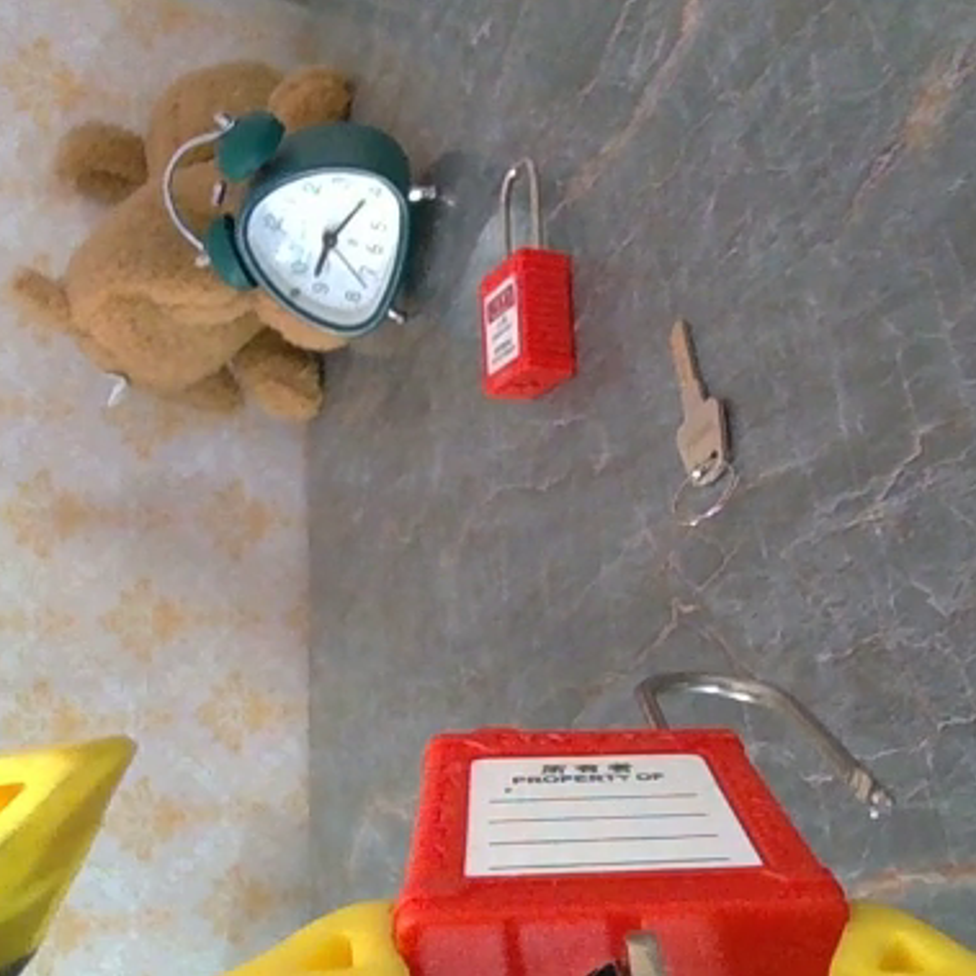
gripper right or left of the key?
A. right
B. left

B.

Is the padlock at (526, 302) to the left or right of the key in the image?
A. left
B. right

A.

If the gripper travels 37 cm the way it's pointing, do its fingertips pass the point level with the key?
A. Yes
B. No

A.

